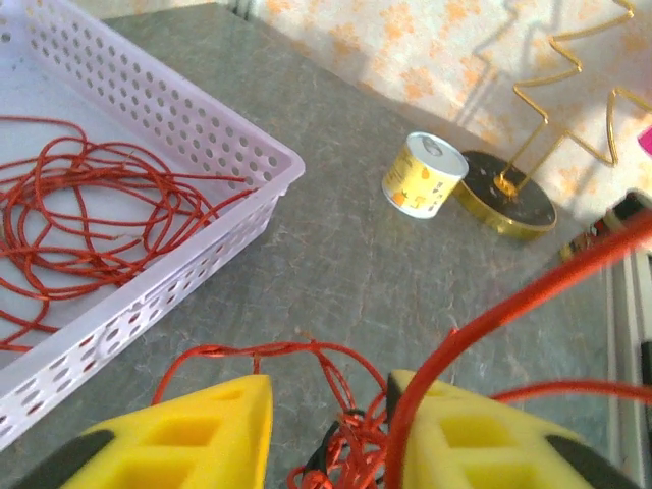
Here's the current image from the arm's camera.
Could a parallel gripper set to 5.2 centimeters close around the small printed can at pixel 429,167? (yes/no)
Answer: No
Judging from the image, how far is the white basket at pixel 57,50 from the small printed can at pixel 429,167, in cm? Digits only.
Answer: 37.2
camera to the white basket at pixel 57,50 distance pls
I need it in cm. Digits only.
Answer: 37.0
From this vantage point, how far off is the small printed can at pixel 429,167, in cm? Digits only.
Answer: 40.7
